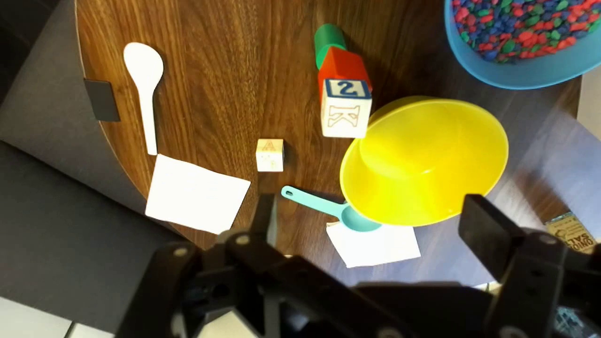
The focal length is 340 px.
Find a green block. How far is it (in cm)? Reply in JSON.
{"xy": [328, 34], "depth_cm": 31.6}
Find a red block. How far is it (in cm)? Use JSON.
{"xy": [343, 66], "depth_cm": 26.2}
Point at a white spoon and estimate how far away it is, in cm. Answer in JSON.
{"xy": [142, 59], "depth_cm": 34.8}
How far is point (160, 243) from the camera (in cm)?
138.1
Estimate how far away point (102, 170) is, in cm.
124.3
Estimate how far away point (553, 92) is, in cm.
38.4
